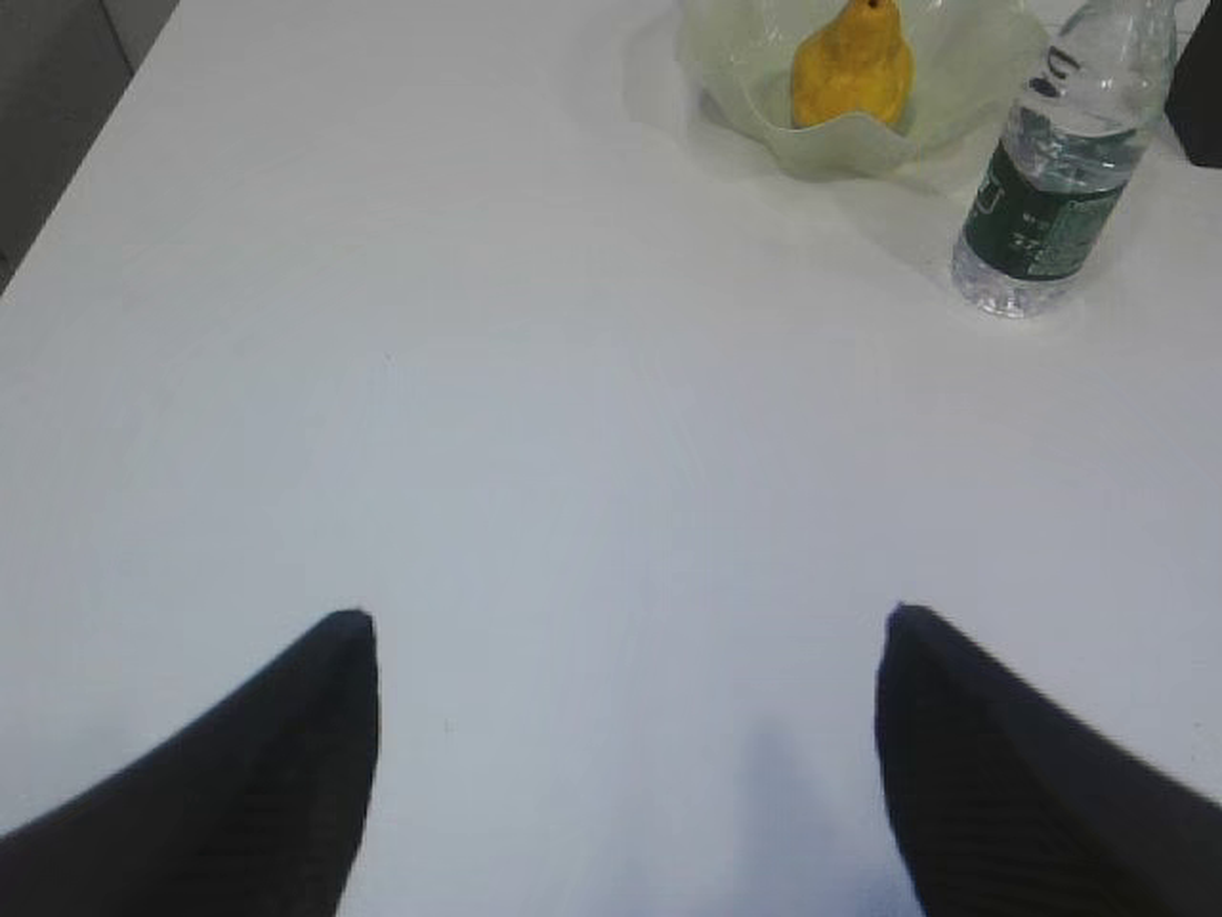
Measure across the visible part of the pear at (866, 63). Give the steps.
Real size ≈ 6.5 cm
Endpoints: (793, 63), (911, 63)
Size in the image = 911 - 793 = 118 px
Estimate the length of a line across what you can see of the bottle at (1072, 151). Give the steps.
Real size ≈ 5.7 cm
Endpoints: (1007, 119), (1127, 178)
Size in the image = sqrt((1127 - 1007)^2 + (178 - 119)^2) = 134 px
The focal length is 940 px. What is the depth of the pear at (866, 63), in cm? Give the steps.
Distance from the camera = focal length * real size / size in the image = 940 * 6.5 / 118 = 51.8 cm
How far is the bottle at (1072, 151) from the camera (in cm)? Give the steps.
Distance from the camera = focal length * real size / size in the image = 940 * 5.7 / 134 = 40.0 cm
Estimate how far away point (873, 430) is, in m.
0.43
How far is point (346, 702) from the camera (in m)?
0.11
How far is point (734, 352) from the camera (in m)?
0.46
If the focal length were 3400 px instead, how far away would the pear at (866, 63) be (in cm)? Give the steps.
Distance from the camera = focal length * real size / size in the image = 3400 * 6.5 / 118 = 187.3 cm
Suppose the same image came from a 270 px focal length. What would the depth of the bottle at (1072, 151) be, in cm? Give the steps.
Distance from the camera = focal length * real size / size in the image = 270 * 5.7 / 134 = 11.5 cm
